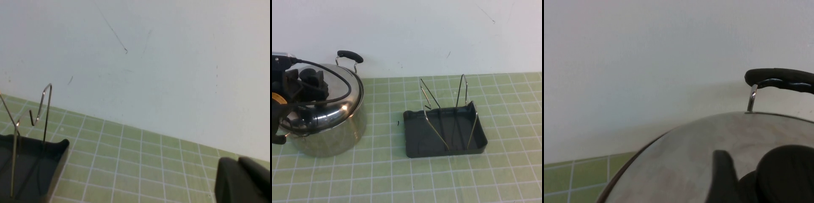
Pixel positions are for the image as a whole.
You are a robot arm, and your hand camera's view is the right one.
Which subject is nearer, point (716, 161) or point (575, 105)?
point (716, 161)

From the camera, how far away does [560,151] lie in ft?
1.276

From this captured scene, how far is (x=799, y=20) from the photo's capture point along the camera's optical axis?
302mm

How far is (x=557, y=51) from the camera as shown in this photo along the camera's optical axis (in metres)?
0.285

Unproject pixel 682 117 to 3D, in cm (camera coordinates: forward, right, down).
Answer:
(38.4, 0.8, 1.9)

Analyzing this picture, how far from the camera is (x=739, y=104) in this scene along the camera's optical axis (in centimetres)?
38.2

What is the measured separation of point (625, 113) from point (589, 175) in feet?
0.355

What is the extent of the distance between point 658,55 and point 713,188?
0.243m

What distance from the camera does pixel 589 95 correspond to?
13.03 inches

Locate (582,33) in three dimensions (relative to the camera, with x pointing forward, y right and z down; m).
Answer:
(0.273, -0.101, -0.076)

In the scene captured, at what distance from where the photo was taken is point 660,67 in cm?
31.7

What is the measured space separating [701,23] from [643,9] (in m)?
0.067

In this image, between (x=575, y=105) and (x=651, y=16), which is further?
(x=575, y=105)

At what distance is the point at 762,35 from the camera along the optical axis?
309mm

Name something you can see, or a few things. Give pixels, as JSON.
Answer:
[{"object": "knob", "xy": [786, 169]}]

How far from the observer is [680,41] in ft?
0.975

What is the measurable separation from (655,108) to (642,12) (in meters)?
0.139

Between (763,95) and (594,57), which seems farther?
(763,95)
